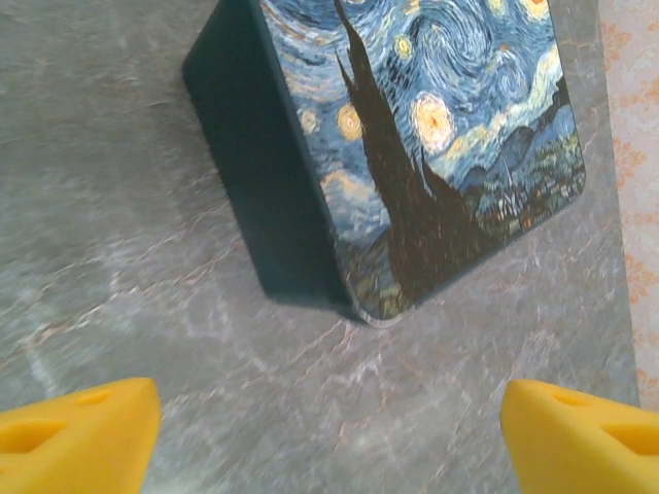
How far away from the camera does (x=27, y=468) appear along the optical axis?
57mm

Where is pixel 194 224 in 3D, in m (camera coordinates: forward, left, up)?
(0.177, 0.057, 0.010)

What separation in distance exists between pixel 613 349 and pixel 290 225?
401 mm

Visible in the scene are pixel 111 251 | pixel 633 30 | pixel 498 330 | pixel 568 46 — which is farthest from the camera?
pixel 633 30

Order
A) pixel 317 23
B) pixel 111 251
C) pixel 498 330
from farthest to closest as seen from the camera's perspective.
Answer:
pixel 498 330 → pixel 111 251 → pixel 317 23

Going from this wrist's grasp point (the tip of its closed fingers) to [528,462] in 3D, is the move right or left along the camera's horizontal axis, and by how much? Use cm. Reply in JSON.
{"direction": "right", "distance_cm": 4.1}

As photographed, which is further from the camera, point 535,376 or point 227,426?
point 535,376

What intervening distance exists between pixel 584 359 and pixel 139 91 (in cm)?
40.1

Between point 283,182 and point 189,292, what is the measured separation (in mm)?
71

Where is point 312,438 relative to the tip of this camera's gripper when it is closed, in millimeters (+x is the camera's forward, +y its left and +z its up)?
(110, 7, -62)

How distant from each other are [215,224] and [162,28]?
0.287 ft

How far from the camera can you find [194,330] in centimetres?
17.4

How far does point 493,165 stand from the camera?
0.568 feet

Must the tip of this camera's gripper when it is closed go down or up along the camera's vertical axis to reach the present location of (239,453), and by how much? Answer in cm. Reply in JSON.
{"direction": "down", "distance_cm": 5.8}

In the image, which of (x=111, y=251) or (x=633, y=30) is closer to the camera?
(x=111, y=251)

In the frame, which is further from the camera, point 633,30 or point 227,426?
point 633,30

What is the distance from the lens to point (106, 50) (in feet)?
0.53

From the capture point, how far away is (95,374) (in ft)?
0.50

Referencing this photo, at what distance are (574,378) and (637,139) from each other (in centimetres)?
31.0

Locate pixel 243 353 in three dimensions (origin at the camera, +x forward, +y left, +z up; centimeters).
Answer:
(18.6, 3.7, -4.9)

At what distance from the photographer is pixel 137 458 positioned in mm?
85

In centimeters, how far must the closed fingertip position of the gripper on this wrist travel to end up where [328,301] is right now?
5.0

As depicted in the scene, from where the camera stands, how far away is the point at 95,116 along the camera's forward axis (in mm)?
158

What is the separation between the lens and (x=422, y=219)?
14.8cm

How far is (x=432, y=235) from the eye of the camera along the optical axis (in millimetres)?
150

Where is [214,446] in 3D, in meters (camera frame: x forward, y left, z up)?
(0.177, 0.048, -0.087)

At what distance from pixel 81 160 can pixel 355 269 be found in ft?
0.37
